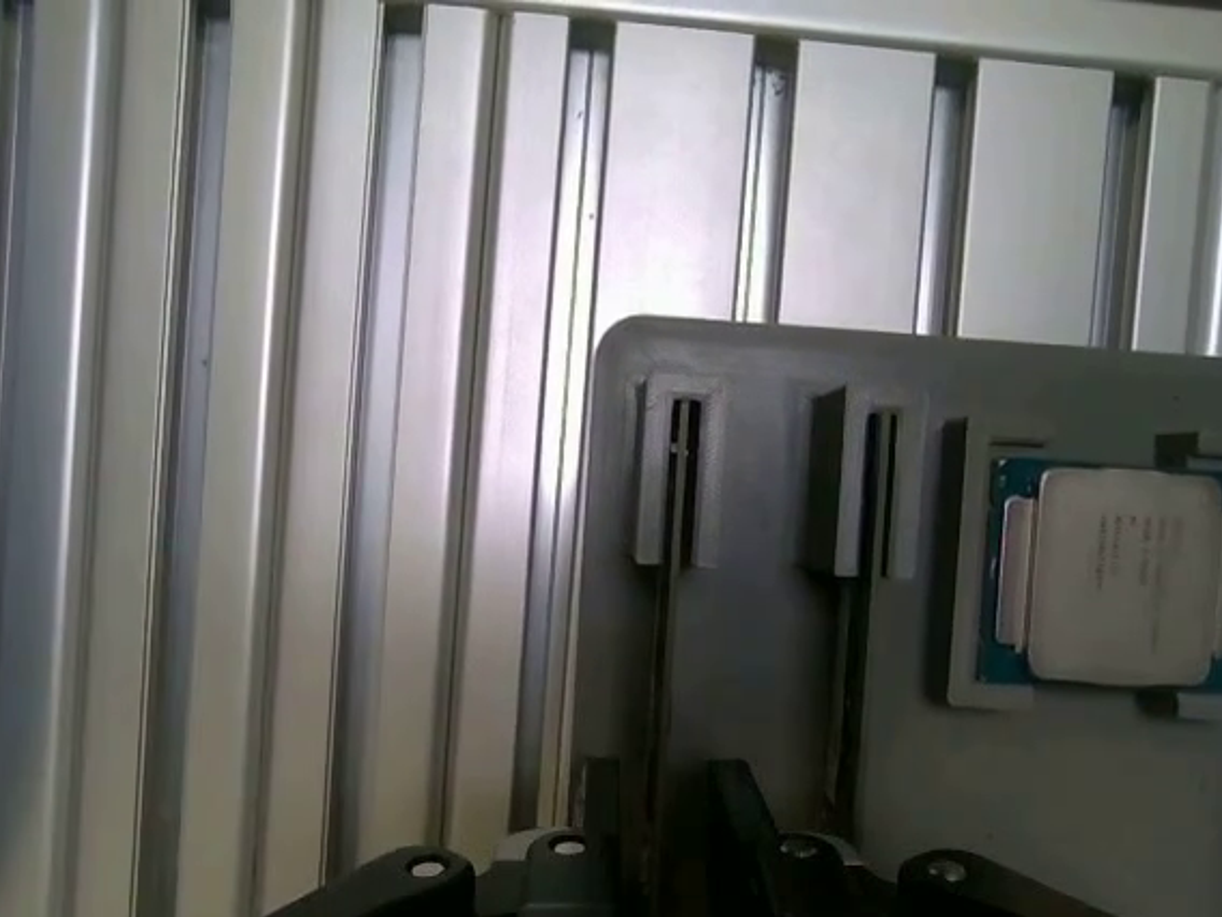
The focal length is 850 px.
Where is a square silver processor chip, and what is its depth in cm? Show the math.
Position in the image: (1126, 539)
Edges: (1117, 685), (1133, 471)
Size in the image = sqrt((1133 - 1117)^2 + (685 - 471)^2) = 215 px
Real size: about 4.2 cm
Distance = focal length * real size / size in the image = 850 * 4.2 / 215 = 16.6 cm
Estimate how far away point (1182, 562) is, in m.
0.17
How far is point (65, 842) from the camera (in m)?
0.18
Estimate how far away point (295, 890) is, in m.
0.18
